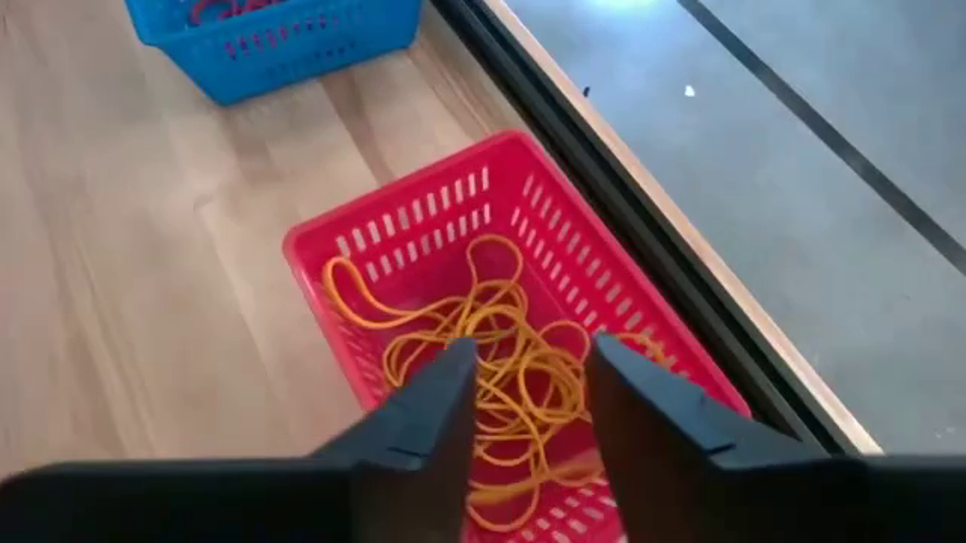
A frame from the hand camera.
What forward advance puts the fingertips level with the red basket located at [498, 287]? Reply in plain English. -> 124 mm forward.
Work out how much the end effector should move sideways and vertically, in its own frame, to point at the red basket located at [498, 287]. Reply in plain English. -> Go 8 mm left and 35 mm down.
